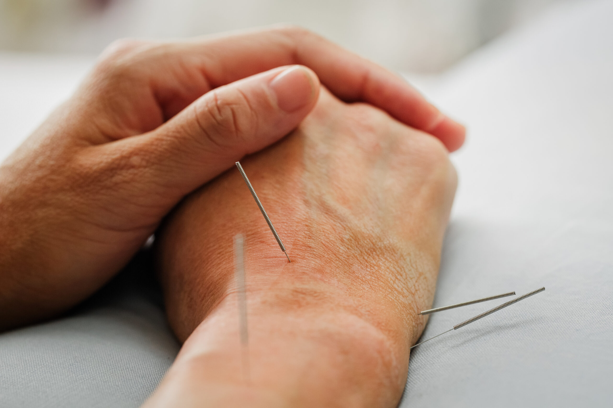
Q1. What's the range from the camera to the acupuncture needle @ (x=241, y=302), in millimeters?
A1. 141 mm

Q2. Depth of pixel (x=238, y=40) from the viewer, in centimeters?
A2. 20.9 cm

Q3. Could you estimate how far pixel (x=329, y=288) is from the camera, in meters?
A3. 0.149 m

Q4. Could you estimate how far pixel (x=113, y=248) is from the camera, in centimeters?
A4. 18.0 cm

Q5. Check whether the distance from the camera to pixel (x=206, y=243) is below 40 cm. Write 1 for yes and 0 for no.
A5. 1

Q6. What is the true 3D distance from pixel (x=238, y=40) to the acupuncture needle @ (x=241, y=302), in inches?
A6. 4.3 in

